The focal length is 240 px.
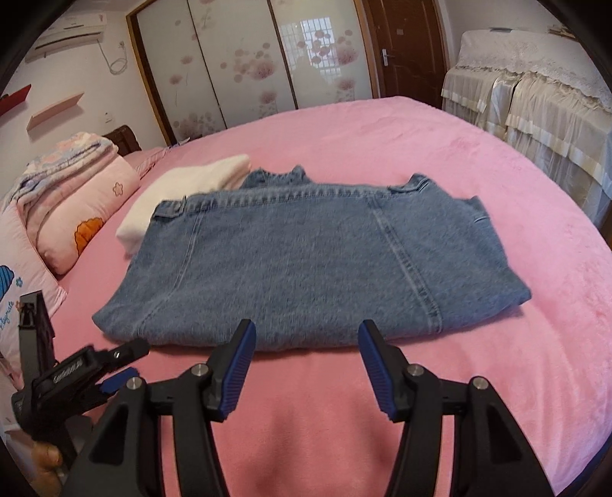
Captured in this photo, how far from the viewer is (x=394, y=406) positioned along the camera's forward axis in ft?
0.204

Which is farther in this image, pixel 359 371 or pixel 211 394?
pixel 359 371

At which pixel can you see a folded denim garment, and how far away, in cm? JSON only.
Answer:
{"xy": [306, 264], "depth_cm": 27.4}

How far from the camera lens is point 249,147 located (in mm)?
757

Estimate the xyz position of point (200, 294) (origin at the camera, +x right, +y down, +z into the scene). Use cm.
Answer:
(-12.9, 3.8, 26.5)

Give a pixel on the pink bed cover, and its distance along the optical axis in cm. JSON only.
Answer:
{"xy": [421, 145], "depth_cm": 47.5}

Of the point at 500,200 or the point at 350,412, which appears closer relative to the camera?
the point at 350,412

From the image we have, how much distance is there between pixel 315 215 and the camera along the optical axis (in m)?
0.332

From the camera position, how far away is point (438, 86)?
69.51 inches

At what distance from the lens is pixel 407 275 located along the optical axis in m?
0.228

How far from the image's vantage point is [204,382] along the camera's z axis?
2.72 inches

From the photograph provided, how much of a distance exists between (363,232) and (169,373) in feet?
0.942

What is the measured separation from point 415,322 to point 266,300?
0.150 metres

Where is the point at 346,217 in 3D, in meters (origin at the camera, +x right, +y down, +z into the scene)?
(0.055, -0.064, 0.319)

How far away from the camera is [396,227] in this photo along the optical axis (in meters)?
0.288

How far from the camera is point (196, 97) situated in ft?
5.197

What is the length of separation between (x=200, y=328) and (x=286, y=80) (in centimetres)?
205.9

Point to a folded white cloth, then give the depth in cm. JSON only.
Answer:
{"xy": [191, 191], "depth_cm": 40.9}

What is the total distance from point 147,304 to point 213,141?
1.127 metres
